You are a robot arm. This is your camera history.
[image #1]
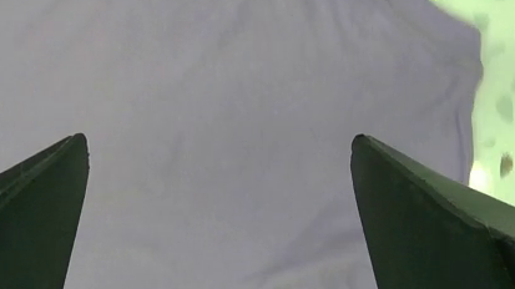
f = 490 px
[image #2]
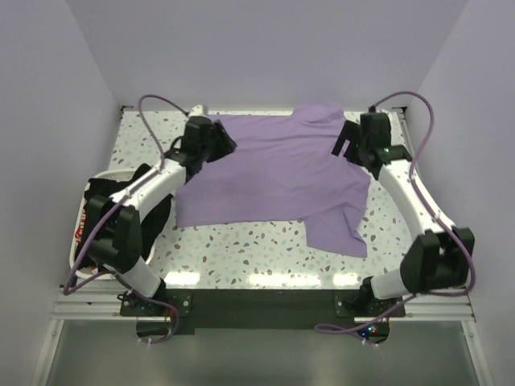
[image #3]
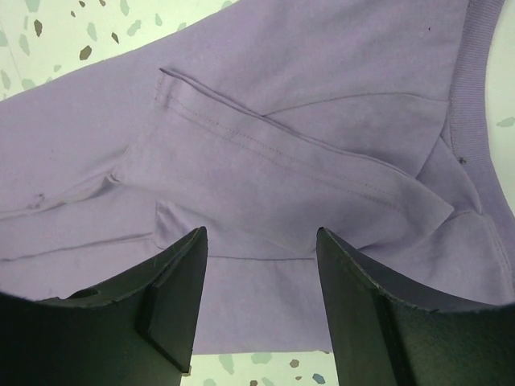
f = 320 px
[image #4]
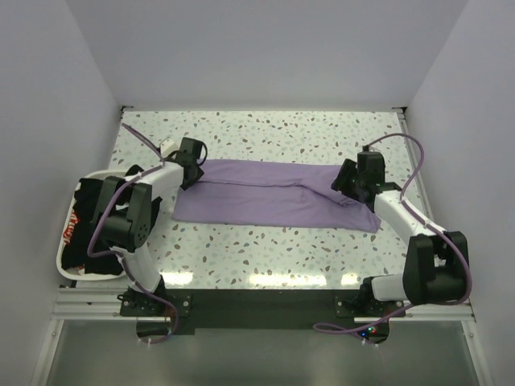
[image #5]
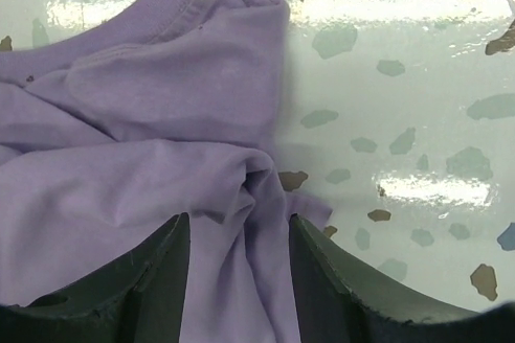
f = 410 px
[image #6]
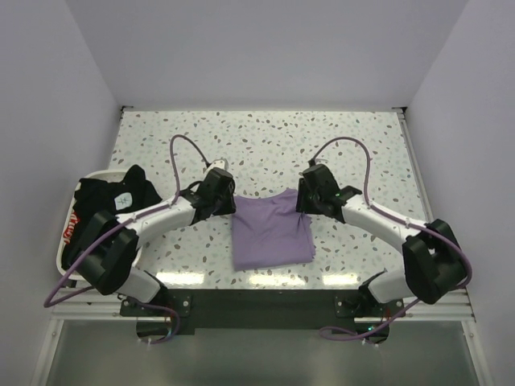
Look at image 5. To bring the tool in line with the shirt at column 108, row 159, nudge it left.
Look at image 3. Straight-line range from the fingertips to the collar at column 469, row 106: 136mm.
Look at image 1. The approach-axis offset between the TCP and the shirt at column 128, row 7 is 174mm.
